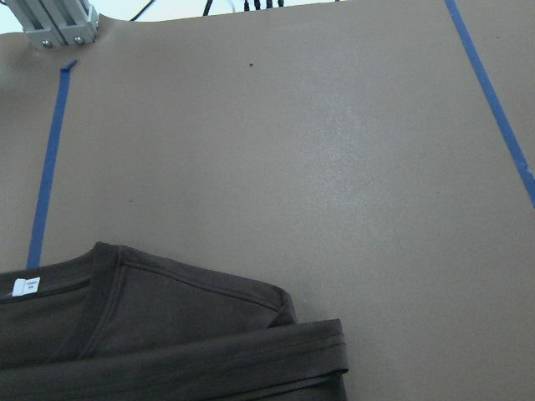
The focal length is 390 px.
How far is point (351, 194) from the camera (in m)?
0.316
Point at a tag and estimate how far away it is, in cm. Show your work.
Location: (22, 287)
Endpoints: (13, 287), (37, 286)
Span in pixels = √((37 - 13)² + (287 - 286)²) = 24 px
Actual span ≈ 1.9 cm
Distance from the camera = focal length · actual span / span in pixels = 390 · 1.9 / 24 = 30.9 cm
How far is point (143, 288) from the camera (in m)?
0.287
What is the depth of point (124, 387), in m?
0.257
